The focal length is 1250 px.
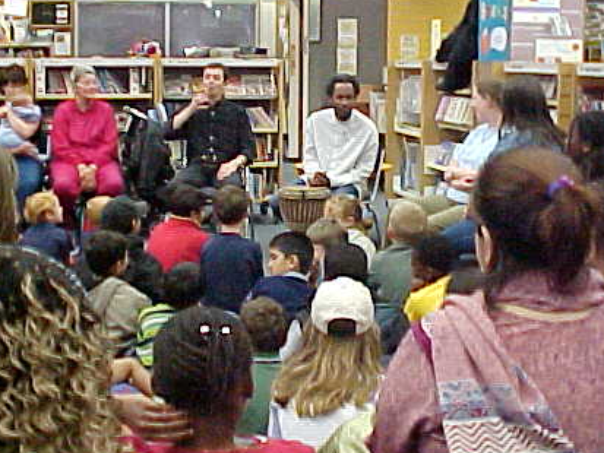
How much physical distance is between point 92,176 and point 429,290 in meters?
4.11

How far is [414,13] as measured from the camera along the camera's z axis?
15.0 meters

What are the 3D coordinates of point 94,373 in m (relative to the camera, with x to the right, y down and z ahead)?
(-0.20, 0.14, 1.18)

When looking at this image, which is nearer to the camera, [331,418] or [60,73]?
[331,418]

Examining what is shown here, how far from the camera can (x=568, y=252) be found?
2179 millimetres

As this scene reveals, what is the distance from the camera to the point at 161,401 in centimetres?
222

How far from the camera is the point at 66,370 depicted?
45.4 inches

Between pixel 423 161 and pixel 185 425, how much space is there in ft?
23.9

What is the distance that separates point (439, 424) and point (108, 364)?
0.98 metres

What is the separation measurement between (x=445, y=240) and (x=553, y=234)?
6.88 feet

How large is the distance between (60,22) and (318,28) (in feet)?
13.1

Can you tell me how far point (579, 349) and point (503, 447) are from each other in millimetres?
261

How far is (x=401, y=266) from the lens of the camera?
4870 mm

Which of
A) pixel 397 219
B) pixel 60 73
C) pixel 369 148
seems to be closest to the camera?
pixel 397 219

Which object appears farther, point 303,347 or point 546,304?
point 303,347

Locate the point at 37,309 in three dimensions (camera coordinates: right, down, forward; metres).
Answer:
(-0.25, 0.08, 1.16)

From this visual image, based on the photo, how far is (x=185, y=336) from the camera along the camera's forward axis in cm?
226

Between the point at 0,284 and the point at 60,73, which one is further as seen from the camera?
the point at 60,73

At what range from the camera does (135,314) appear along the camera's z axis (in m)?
4.33

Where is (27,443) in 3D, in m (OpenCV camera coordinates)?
(-0.25, 0.19, 1.12)

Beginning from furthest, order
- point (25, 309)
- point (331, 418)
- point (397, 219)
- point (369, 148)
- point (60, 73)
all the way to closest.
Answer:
point (60, 73), point (369, 148), point (397, 219), point (331, 418), point (25, 309)

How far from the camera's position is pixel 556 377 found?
213 cm

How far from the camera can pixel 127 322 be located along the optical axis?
4.31 meters
